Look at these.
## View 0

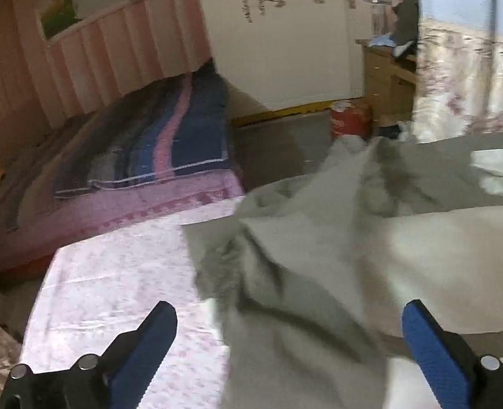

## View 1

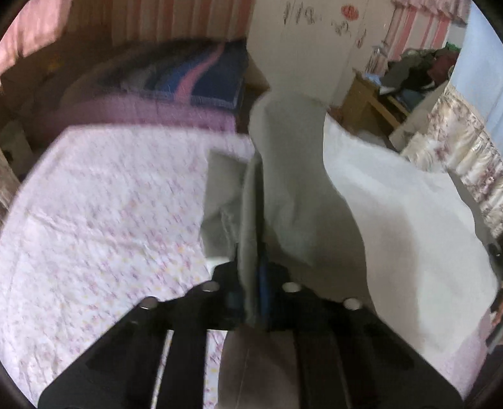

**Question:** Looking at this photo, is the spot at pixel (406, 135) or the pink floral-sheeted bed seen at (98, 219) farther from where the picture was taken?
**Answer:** the spot at pixel (406, 135)

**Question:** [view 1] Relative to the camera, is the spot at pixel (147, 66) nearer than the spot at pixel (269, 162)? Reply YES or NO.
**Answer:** NO

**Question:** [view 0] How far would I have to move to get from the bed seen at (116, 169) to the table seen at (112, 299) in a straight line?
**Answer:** 98.8 cm

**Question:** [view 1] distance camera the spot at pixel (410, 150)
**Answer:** 36.7 cm

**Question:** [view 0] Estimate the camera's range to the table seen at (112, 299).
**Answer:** 33.3 cm

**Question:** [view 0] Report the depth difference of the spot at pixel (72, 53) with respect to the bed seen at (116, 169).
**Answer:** 113.5 cm

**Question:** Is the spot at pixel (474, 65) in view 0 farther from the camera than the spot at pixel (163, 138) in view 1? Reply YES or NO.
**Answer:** YES

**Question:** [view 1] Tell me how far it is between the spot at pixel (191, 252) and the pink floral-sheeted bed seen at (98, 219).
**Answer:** 11.0 cm

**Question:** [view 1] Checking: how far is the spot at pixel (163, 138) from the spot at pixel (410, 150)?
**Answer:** 53.7 cm

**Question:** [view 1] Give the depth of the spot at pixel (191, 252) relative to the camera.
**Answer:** 16.8 cm

